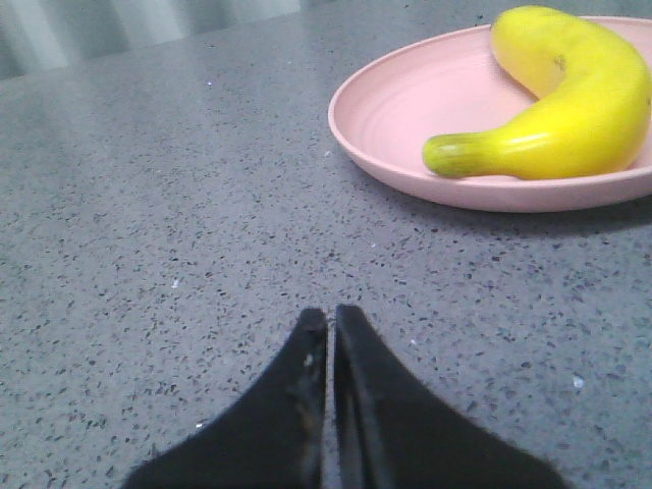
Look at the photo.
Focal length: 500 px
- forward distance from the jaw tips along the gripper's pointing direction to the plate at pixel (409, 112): 218 mm
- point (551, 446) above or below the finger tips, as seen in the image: below
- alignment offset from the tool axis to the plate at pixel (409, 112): right: 54 mm and up: 27 mm
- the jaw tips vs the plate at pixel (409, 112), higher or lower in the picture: lower
